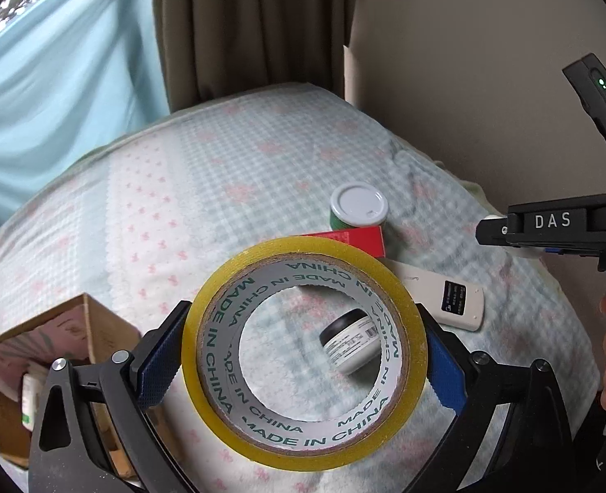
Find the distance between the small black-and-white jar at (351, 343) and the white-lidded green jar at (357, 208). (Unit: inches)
6.0in.
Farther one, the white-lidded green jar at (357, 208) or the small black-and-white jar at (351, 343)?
The white-lidded green jar.
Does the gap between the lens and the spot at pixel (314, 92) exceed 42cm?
Yes.
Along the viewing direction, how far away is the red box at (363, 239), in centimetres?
26.2cm.
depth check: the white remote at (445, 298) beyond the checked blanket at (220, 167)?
No.
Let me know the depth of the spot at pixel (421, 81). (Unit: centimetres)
44.8cm.
